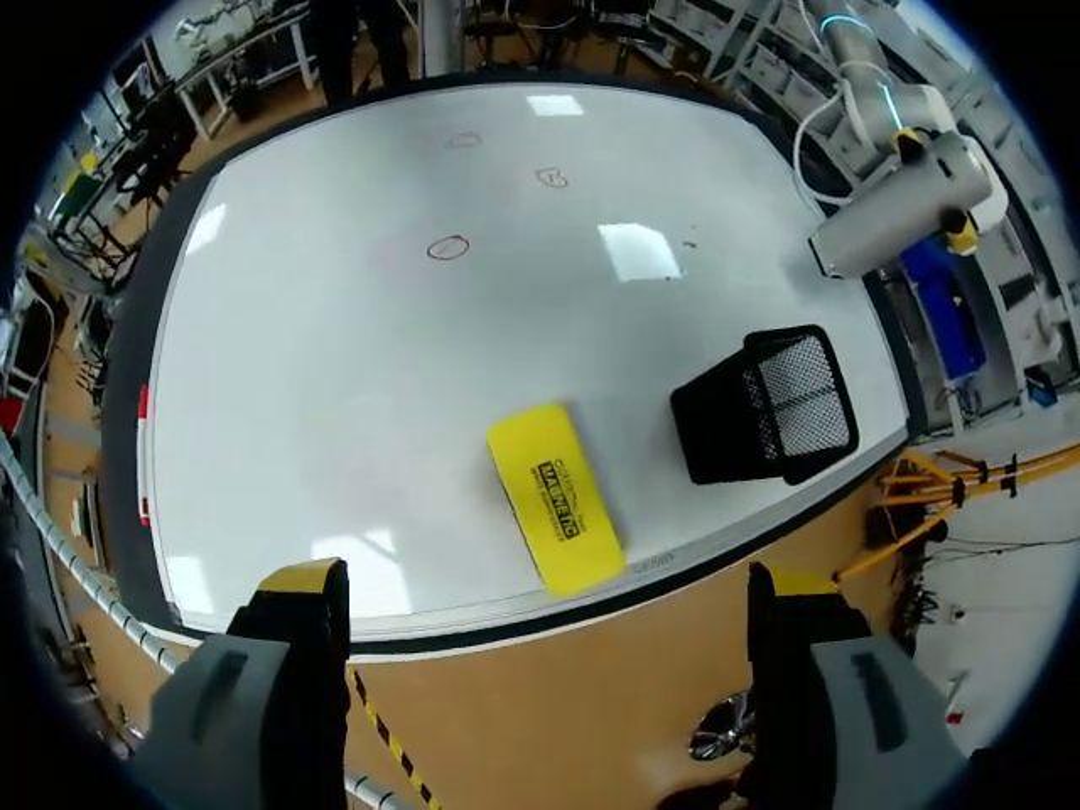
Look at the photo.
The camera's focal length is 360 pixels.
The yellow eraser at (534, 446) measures 4.9 cm across.
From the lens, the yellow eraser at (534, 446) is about 20.1 cm away.
